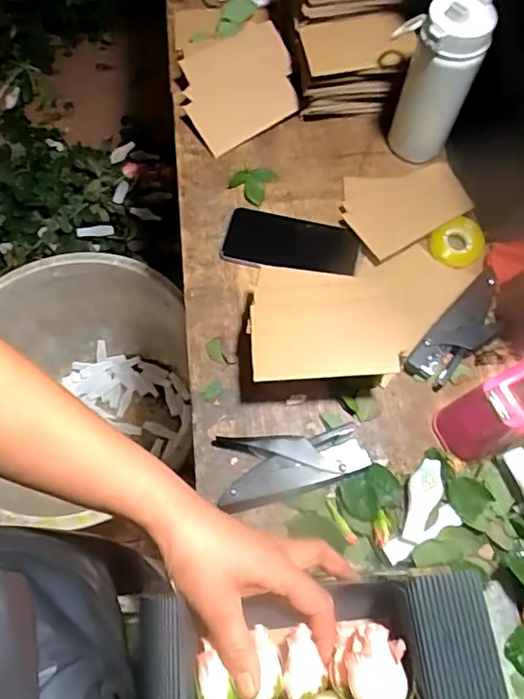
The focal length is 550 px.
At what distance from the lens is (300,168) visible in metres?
0.70

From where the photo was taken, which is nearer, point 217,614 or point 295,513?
point 217,614

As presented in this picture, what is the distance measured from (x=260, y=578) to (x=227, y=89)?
0.60 metres

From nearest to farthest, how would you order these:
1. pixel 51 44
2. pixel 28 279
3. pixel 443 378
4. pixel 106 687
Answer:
pixel 106 687
pixel 443 378
pixel 28 279
pixel 51 44

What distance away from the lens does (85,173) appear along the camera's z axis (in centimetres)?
138.0

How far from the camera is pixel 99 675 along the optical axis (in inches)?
13.33

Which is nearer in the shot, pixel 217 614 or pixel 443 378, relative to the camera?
pixel 217 614

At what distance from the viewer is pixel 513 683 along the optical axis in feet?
1.58

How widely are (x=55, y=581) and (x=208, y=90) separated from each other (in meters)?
0.60

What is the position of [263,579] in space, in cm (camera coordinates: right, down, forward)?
(0.1, 15.5, 37.3)

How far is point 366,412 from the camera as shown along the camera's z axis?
1.925 ft

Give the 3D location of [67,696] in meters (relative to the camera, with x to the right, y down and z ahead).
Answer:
(-0.107, 0.190, 0.305)

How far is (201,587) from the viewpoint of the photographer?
0.36 m

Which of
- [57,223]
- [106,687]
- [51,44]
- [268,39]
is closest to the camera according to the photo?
[106,687]

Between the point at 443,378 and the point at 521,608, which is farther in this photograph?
the point at 443,378

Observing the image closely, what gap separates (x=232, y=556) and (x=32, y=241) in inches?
46.56

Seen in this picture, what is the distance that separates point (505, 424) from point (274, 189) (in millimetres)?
386

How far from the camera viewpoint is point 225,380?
59.8cm

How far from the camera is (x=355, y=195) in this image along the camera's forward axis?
67.7 centimetres

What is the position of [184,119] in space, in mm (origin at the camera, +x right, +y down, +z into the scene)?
(-103, -303, 719)

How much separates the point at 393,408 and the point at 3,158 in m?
1.51

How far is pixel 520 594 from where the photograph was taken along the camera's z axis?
507 millimetres

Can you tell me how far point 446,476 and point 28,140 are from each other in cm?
170.4
